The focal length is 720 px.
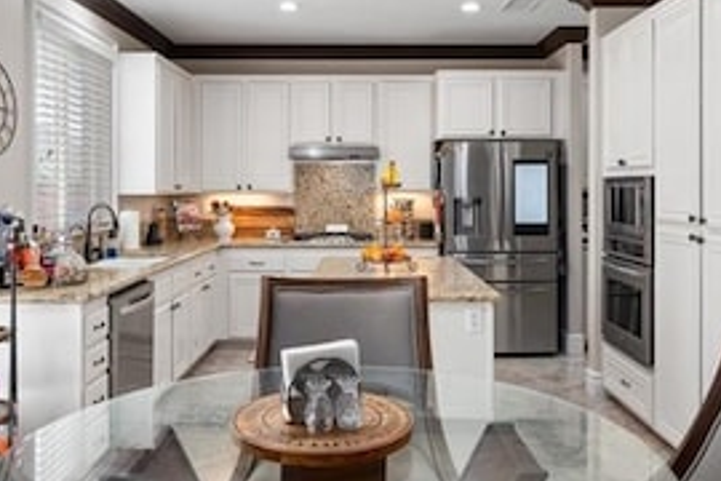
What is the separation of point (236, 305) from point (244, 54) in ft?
7.32

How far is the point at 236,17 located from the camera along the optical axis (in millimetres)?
5316

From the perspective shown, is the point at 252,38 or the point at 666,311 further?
the point at 252,38

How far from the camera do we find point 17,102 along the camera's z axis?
3629mm

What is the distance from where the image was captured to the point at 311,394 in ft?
5.10

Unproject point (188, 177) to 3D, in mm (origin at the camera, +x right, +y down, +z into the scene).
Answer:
(-1495, -560, 6209)

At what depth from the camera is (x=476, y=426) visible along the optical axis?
1.87 m

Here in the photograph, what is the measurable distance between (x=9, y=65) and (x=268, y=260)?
9.56ft

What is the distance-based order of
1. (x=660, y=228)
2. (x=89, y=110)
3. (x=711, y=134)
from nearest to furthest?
(x=711, y=134) → (x=660, y=228) → (x=89, y=110)

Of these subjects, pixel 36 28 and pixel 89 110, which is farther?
pixel 89 110

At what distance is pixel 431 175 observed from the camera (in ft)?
20.9

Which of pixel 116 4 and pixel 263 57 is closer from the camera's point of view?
pixel 116 4

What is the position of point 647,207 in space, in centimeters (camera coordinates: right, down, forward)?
(152, -19, 378)

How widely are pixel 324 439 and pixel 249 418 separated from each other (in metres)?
0.22

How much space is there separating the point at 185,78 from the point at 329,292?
13.5 ft

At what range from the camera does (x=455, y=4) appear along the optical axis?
4.88 metres

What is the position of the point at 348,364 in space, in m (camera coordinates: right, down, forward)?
(-0.03, 0.26, 1.57)

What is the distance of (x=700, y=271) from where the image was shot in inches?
127

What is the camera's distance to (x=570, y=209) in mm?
5802

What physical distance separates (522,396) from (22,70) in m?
3.02

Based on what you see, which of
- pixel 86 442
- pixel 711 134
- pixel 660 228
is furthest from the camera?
pixel 660 228

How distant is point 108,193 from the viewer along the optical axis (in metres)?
5.09

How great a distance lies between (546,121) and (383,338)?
3.95m
